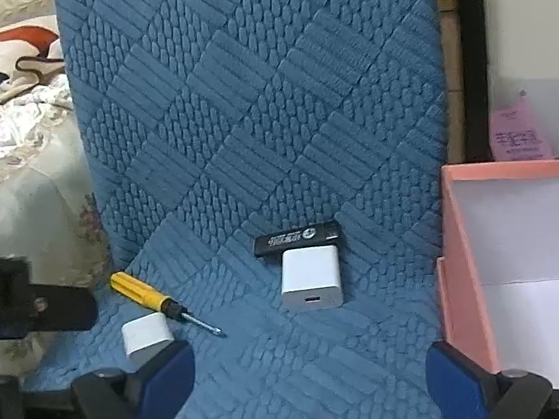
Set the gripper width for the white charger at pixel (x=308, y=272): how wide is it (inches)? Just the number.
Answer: 1.9
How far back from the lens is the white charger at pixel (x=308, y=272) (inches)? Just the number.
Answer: 15.9
